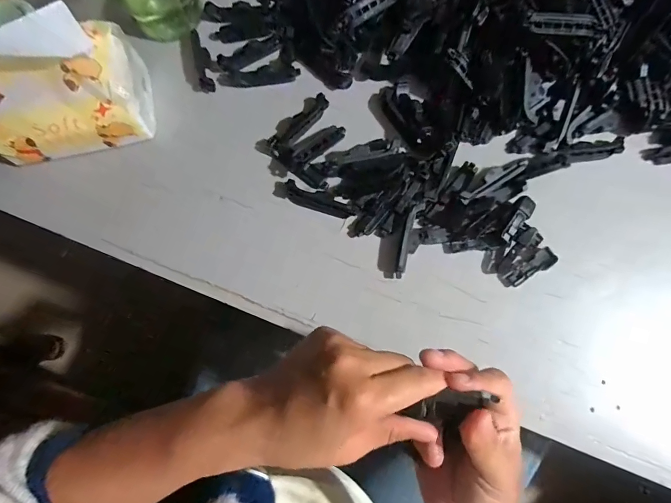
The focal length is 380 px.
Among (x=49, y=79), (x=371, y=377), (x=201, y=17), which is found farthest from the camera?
(x=201, y=17)

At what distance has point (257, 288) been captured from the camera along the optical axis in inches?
22.47

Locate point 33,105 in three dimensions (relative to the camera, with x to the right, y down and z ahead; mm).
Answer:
(-279, -135, 347)

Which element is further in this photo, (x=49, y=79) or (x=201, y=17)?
(x=201, y=17)

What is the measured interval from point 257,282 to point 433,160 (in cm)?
32.6

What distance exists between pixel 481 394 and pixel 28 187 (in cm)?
48.6

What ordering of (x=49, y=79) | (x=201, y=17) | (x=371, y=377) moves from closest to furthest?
(x=371, y=377)
(x=49, y=79)
(x=201, y=17)

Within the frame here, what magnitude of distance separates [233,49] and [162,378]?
43.5cm

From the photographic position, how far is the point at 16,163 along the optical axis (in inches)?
15.13

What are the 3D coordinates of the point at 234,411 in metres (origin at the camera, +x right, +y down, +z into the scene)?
(-0.060, 0.096, 0.226)

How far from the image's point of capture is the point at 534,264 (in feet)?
1.172

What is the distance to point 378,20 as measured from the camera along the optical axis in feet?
1.276

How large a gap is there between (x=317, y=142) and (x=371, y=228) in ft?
0.346

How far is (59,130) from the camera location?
1.188 feet

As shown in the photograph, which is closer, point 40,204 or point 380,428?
point 380,428

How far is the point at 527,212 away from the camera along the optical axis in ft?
1.177

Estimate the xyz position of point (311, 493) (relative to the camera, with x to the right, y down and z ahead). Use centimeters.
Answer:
(-2.2, 22.1, 34.3)

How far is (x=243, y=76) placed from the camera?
405mm

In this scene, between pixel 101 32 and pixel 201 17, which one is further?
pixel 201 17

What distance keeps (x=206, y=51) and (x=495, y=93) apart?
0.307 meters

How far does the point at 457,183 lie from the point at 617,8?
202mm

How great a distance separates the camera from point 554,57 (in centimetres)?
35.6

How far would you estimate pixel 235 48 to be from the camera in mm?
410
